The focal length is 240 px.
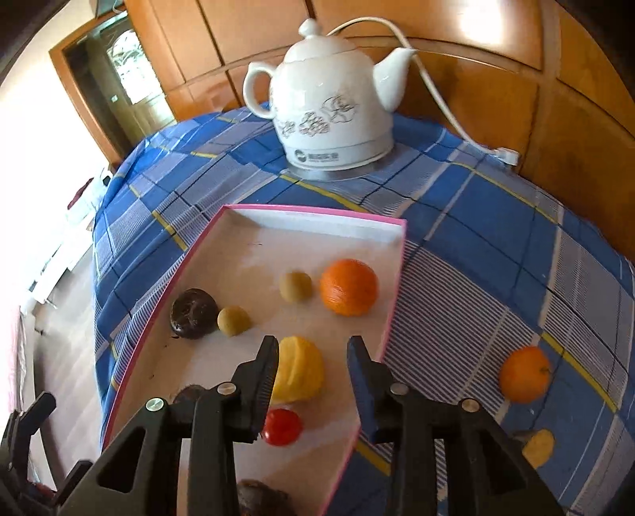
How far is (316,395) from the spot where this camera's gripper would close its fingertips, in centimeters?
4.8

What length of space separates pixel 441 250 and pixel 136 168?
83.4 cm

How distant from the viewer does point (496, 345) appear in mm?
142

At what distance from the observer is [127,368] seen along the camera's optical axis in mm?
159

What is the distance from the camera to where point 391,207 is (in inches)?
9.08

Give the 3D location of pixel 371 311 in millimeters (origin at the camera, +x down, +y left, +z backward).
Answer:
(25, -43, -174)

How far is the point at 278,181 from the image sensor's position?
0.300 metres

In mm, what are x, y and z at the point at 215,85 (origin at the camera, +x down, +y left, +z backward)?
(-650, 329, -589)

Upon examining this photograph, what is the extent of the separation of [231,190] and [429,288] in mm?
273

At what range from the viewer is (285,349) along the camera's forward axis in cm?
15.2

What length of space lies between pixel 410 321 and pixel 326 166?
0.199 m

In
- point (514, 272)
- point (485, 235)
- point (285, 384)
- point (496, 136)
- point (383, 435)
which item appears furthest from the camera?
point (496, 136)

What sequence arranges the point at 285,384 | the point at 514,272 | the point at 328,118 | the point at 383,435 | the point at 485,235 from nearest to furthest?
the point at 383,435, the point at 285,384, the point at 514,272, the point at 485,235, the point at 328,118

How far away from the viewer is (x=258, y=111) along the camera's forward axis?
292 millimetres

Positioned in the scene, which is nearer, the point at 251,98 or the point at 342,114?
the point at 342,114

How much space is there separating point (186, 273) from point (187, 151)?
1.481 ft

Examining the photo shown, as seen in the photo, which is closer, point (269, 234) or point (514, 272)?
point (514, 272)

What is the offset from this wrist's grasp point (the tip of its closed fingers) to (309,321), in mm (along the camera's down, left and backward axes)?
(-3, 3, -53)

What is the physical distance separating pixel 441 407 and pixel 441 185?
247 mm

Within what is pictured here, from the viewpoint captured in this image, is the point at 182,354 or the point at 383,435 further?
the point at 182,354

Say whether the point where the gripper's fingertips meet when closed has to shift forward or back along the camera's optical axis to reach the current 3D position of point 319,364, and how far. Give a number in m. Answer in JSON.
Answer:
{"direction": "forward", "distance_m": 0.020}

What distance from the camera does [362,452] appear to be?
0.415 feet

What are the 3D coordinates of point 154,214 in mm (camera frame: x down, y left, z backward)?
(-101, 250, -320)

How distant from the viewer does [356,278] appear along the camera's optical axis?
0.508 feet

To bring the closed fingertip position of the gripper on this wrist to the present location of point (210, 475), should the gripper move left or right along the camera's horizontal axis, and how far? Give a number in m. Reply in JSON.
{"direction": "left", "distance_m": 0.026}

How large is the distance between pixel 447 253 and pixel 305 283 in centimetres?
12.6

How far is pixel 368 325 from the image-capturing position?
169 millimetres
